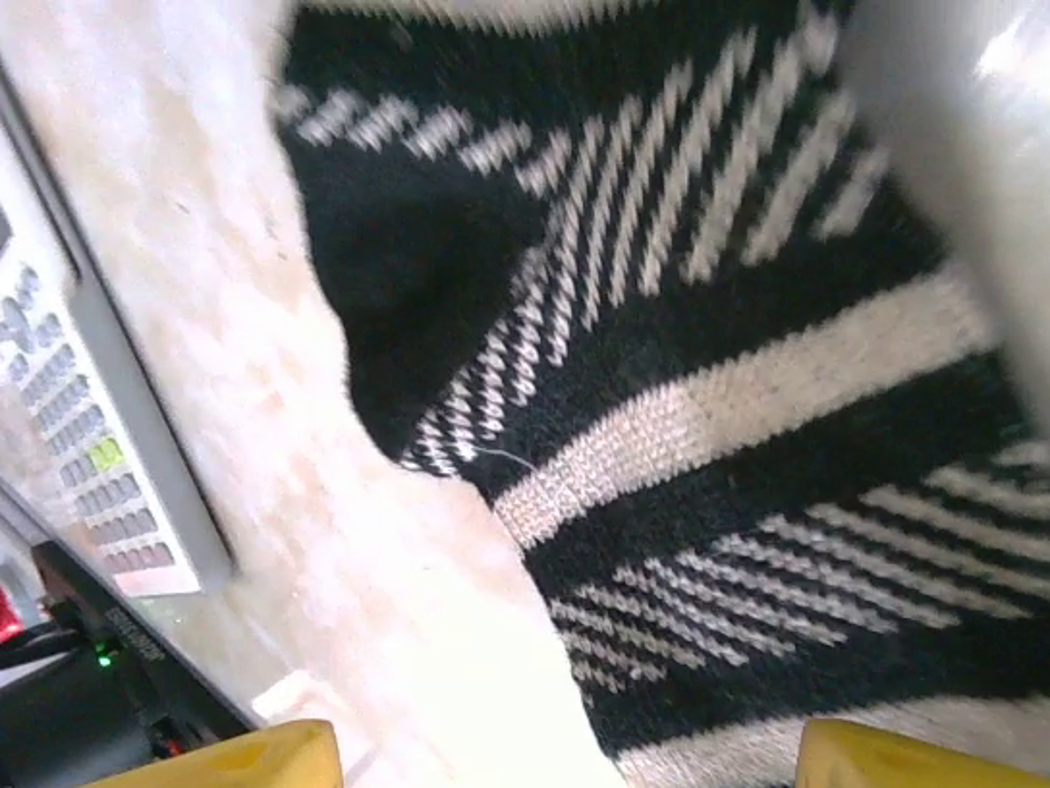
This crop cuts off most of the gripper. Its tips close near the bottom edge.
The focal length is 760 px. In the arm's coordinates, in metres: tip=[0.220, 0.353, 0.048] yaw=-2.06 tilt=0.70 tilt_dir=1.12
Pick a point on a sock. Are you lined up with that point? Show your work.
Sock: pixel (643, 294)
Spot straight below the gripper: (680, 653)
Offset right in the picture ≈ -0.010 m
Offset up in the picture ≈ 0.050 m
Picture right, in the arm's axes = (cos(yaw), sin(yaw)) = (cos(-2.06), sin(-2.06)) = (-0.470, -0.883)
Picture up, in the arm's axes = (-sin(yaw), cos(yaw)) = (0.883, -0.470)
Move = offset right × picture right + offset up × picture up = -0.010 × (-0.470, -0.883) + 0.050 × (0.883, -0.470) = (0.049, -0.015) m
New position = tip + move = (0.220, 0.353) + (0.049, -0.015) = (0.269, 0.338) m
Distance to move = √(0.049² + (-0.015)²) = 0.051 m
Lined up (within 0.02 m)? 0.051 ≥ 0.02, so no
